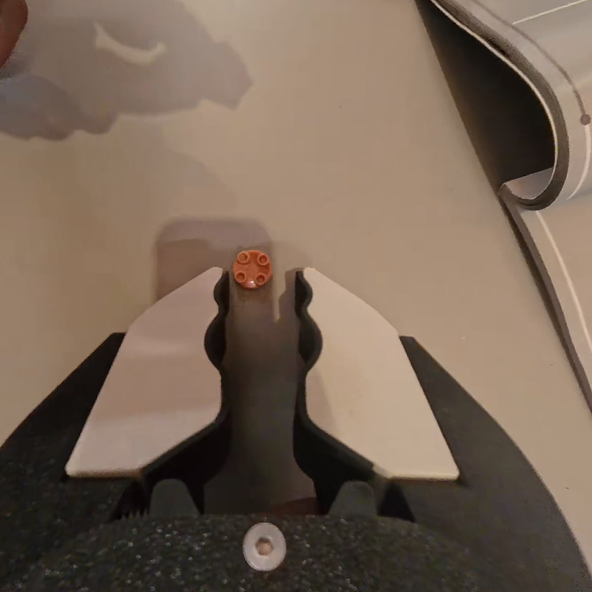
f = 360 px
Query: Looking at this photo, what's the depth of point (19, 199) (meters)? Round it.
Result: 0.14m.
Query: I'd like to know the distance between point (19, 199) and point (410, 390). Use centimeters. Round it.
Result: 17cm.
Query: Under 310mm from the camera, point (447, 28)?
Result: Yes.
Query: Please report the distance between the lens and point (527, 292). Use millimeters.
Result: 154mm.
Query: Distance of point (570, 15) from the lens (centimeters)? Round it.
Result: 14cm.
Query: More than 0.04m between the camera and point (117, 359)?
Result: Yes.
